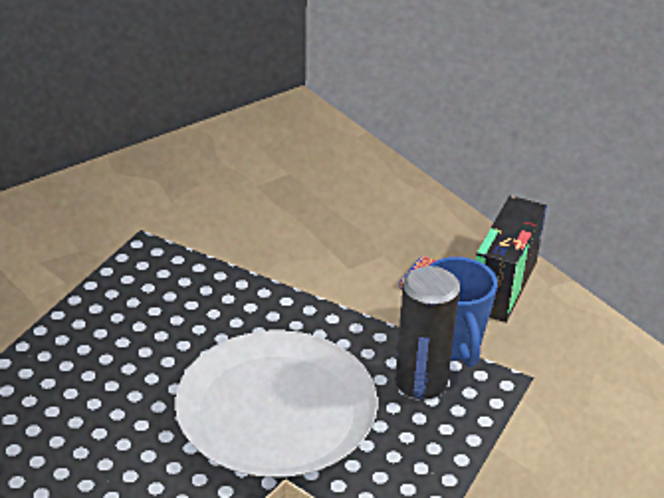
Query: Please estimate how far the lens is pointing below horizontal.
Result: 38°.
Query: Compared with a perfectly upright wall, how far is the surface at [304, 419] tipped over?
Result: 90°.
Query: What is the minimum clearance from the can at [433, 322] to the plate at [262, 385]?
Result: 2.6 cm.
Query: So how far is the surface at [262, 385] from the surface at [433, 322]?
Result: 19.0 cm.
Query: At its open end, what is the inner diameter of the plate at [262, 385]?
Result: 19.2 cm.
